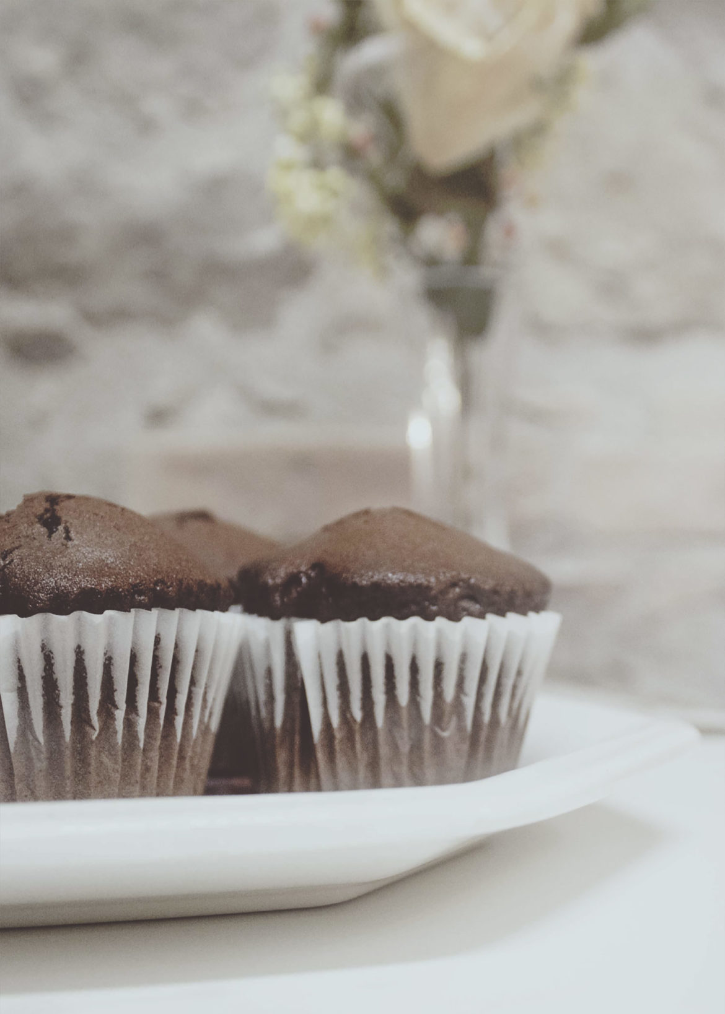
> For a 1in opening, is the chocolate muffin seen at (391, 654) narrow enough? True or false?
False
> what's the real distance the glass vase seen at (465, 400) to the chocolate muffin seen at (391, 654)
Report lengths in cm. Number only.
21.7
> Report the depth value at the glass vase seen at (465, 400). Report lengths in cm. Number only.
50.6
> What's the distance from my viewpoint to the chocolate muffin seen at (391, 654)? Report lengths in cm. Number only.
30.5
